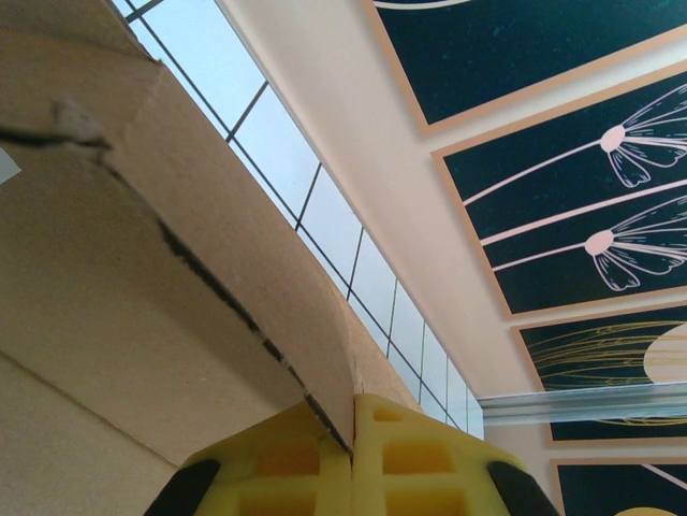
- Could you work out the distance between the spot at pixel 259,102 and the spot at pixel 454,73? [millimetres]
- Looks like 191 millimetres.
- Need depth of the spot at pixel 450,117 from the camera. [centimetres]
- About 44.5 centimetres.
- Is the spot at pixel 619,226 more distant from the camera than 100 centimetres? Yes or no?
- no
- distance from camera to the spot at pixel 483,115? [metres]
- Maybe 0.437 metres.
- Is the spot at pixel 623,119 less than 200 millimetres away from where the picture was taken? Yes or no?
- no
